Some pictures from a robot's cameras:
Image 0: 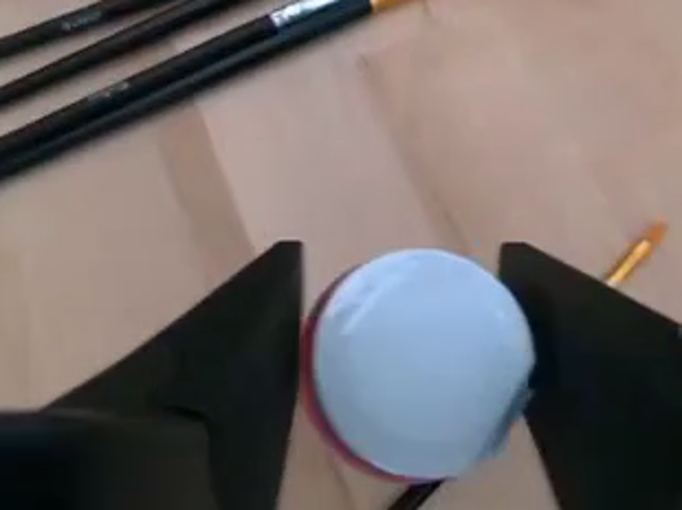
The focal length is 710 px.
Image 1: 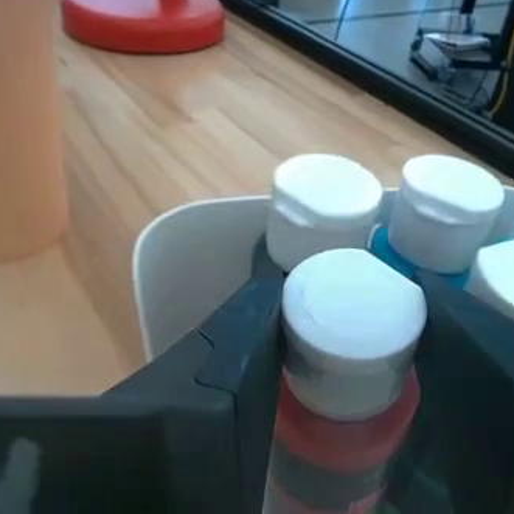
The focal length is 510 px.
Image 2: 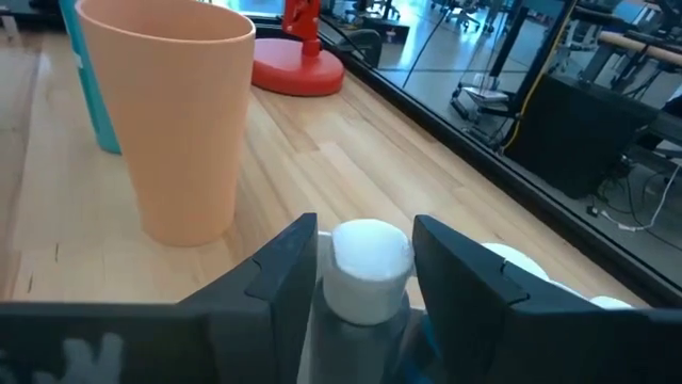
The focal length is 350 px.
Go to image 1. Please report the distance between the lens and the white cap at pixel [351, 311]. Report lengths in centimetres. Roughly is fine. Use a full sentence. The z-distance from the camera to the white cap at pixel [351, 311] is 9 centimetres.
